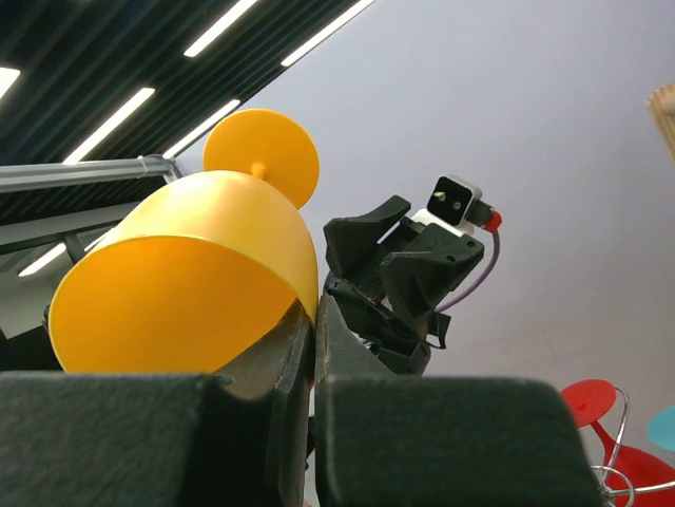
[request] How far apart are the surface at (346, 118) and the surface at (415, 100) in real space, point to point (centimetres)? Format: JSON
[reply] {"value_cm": 13.3}
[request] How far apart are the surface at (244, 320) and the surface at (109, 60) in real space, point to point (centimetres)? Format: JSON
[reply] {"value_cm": 288.8}
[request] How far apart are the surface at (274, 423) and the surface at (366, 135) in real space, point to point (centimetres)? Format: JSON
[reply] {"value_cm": 76.4}
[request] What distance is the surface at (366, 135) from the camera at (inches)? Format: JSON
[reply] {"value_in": 30.5}
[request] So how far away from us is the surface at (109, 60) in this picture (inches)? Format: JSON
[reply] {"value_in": 95.8}
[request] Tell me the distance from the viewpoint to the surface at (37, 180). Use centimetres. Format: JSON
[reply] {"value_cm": 65.4}
